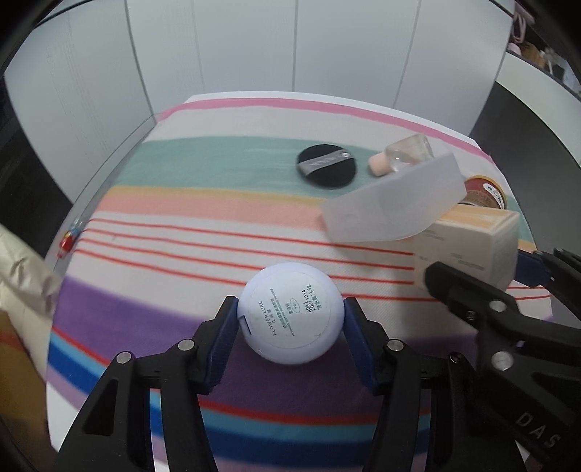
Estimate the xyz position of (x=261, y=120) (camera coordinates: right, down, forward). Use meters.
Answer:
(-0.033, -0.152, 0.241)

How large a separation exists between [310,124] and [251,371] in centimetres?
25.7

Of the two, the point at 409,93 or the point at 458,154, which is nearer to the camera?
the point at 458,154

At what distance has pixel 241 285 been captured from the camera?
0.139 metres

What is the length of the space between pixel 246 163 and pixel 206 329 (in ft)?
0.523

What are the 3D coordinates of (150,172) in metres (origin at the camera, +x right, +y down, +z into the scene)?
(-0.147, -0.078, 0.195)

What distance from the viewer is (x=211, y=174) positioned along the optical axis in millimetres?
190

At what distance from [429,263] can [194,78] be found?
1.260m

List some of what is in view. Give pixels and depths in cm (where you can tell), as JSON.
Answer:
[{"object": "pale lilac powder compact", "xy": [291, 313], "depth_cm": 10.8}, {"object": "small glass bottle", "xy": [409, 153]}, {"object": "striped cloth", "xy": [217, 203], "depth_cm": 17.3}, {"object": "black powder puff", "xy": [327, 167], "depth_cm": 18.1}]

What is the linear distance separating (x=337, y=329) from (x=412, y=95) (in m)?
1.066

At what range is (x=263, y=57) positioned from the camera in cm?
71.6

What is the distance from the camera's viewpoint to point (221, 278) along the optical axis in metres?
0.141

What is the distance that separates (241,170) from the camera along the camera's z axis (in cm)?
19.3

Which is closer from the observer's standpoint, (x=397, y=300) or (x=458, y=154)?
(x=397, y=300)

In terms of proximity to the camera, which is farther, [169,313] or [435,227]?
[169,313]

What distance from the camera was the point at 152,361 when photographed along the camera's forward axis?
0.220ft

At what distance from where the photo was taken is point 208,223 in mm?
163

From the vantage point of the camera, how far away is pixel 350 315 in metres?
0.100
